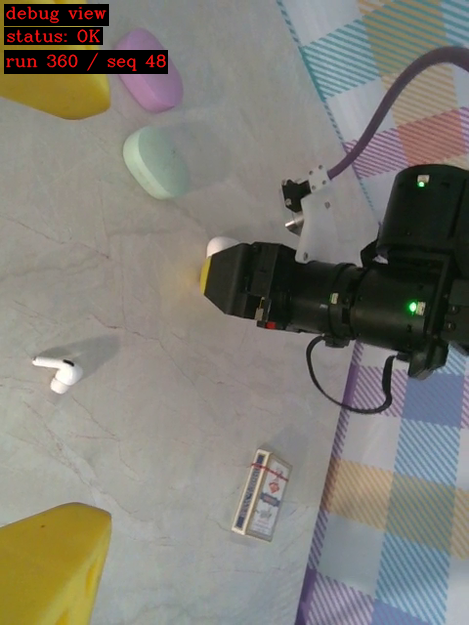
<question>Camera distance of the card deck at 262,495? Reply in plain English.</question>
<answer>About 42.1 cm.</answer>
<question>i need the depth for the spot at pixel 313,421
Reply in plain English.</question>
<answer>The depth is 55.4 cm.</answer>
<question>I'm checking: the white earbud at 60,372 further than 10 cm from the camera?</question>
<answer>yes</answer>
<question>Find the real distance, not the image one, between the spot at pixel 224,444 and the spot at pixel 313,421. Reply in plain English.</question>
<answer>Close to 20.0 cm.</answer>
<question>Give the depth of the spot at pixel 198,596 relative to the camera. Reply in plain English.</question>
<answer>I'd estimate 36.9 cm.</answer>
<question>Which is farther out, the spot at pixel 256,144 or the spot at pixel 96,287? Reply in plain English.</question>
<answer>The spot at pixel 256,144 is further away.</answer>
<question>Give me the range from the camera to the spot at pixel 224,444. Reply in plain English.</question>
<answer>40.0 cm, roughly.</answer>
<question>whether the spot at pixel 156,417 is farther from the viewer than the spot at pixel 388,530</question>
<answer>no</answer>
